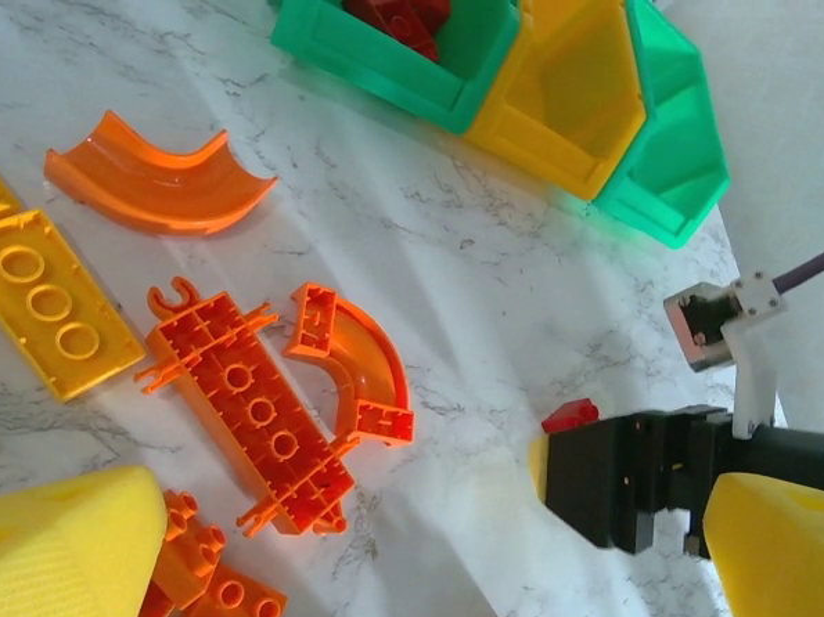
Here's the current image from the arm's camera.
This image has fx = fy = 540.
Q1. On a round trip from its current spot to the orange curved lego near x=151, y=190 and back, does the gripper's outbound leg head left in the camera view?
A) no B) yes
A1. B)

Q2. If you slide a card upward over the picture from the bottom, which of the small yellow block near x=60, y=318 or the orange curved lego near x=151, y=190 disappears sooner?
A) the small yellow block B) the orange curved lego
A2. A)

